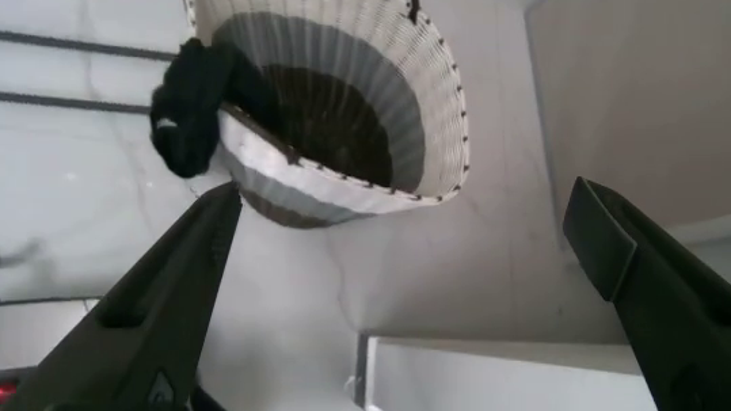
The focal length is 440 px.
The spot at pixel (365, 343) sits 98.6 cm from the camera.
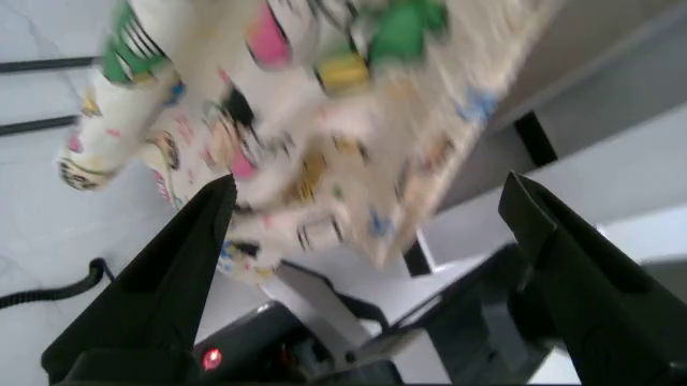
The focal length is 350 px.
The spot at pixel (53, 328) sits 62.0 cm from the camera.
